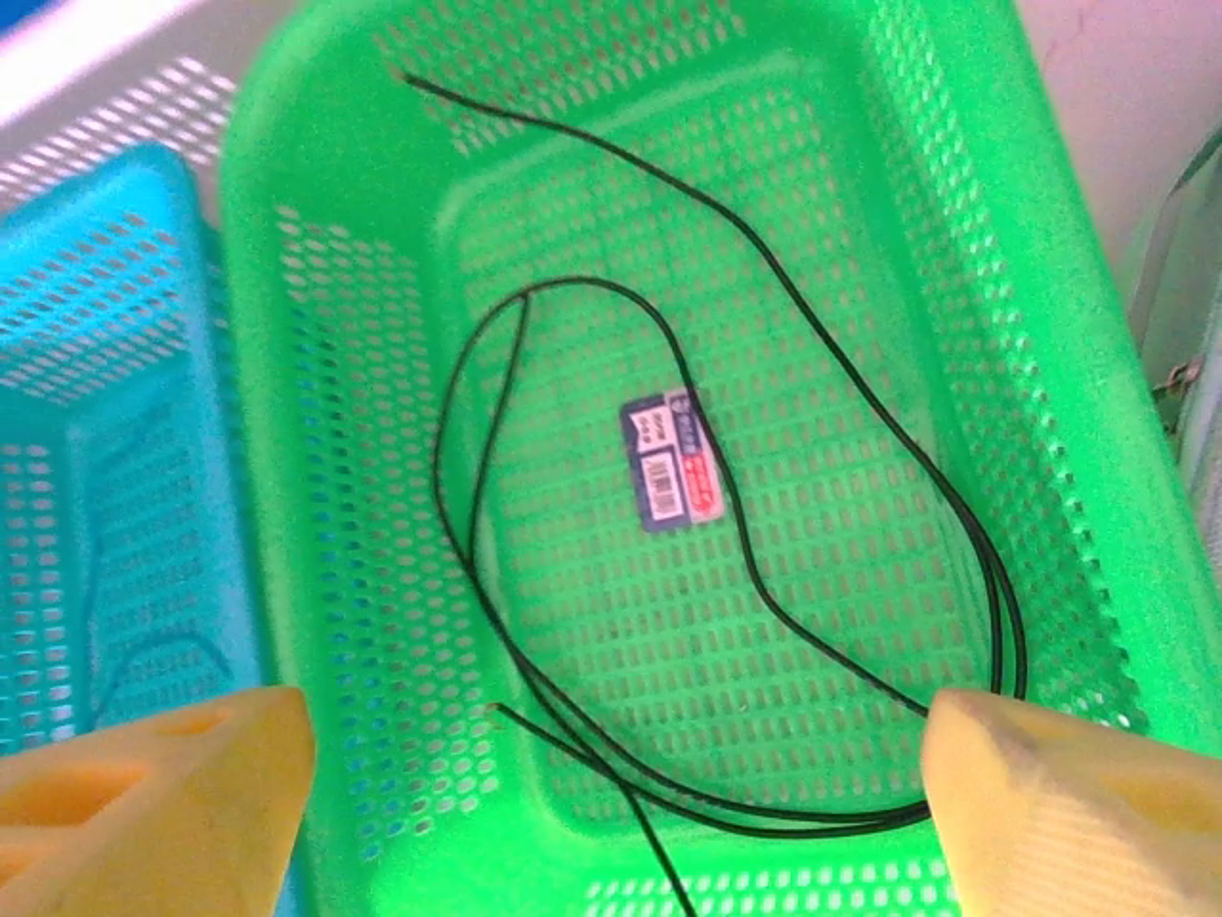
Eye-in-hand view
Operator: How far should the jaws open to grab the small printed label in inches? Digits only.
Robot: 1.3
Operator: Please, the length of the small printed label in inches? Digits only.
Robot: 2.1
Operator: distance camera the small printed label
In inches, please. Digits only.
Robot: 11.9
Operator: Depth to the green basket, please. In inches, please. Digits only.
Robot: 10.6
